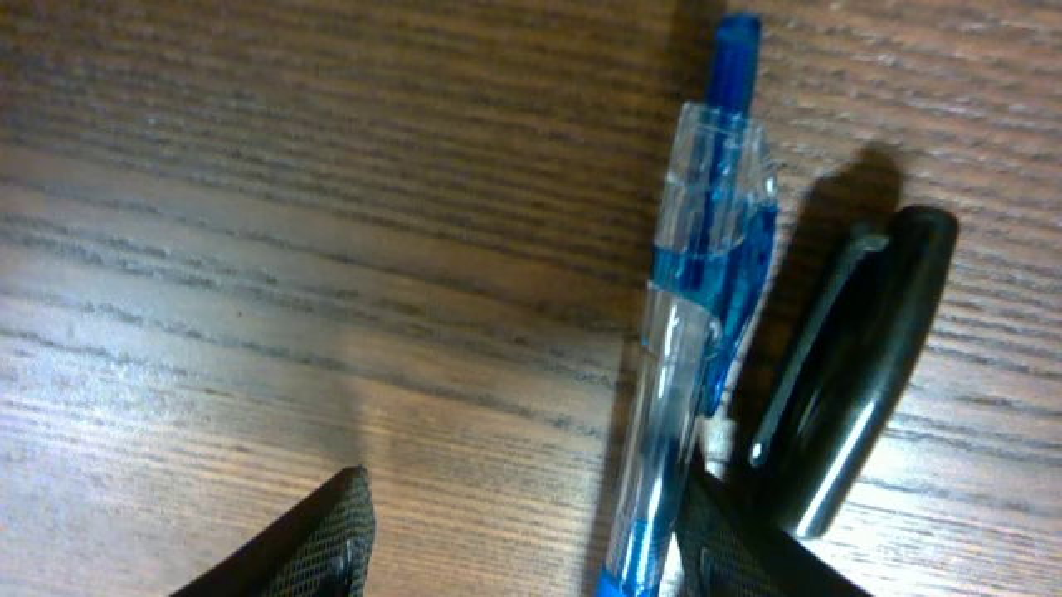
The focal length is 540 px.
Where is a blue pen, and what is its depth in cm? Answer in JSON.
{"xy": [714, 241], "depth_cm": 7.2}
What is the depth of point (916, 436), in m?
0.087
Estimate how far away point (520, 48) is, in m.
0.071
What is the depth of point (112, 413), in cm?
10.1
